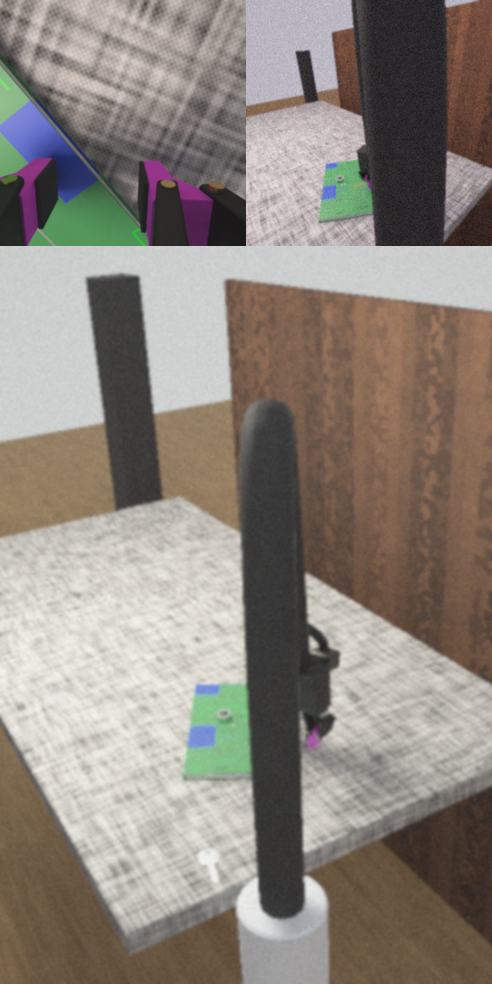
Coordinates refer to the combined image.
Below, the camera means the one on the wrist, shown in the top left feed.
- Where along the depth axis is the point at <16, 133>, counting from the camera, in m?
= 0.091
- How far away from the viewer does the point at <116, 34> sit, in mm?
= 93
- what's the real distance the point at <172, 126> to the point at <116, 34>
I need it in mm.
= 52
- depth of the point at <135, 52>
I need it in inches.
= 3.8
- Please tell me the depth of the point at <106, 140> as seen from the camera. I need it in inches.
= 4.1
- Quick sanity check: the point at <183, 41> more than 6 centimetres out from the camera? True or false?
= true
